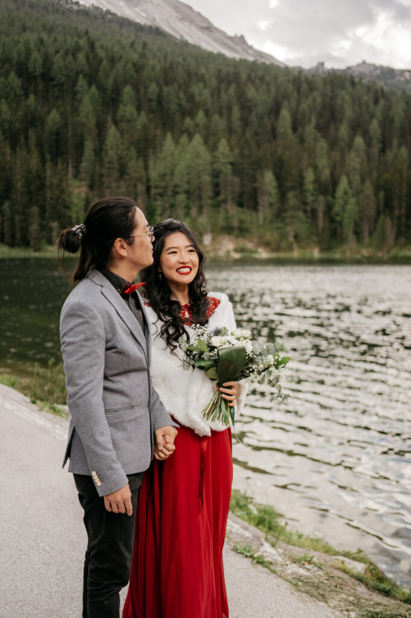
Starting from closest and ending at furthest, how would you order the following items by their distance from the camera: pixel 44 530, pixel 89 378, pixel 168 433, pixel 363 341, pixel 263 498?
pixel 89 378 < pixel 168 433 < pixel 44 530 < pixel 263 498 < pixel 363 341

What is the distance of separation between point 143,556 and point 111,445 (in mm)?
1016

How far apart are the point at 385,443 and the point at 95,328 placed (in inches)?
356

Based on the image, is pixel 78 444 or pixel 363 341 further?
pixel 363 341

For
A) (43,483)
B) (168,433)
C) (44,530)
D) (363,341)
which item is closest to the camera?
(168,433)

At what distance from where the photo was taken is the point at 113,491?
2.44 m

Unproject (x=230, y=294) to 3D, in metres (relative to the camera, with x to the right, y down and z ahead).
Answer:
(1.74, -0.97, 35.59)

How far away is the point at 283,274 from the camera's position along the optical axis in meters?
53.6

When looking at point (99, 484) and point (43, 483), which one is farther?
point (43, 483)

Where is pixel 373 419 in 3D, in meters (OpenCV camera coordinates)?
(3.76, 2.47, 11.64)

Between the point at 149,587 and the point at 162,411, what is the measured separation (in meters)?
1.06

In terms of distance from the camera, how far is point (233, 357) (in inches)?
117

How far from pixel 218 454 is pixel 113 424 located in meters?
0.88

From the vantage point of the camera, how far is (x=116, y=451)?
2.56m

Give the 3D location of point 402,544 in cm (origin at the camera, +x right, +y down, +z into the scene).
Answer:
(247, 294, 650)

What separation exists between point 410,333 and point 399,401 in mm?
10766

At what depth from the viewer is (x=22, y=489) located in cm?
526

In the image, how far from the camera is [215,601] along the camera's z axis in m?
3.09

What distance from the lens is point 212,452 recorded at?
10.4ft

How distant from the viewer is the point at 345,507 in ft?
24.5

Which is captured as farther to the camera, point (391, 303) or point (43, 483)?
point (391, 303)

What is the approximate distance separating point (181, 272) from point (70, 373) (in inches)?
45.7

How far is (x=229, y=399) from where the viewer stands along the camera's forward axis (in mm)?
3105
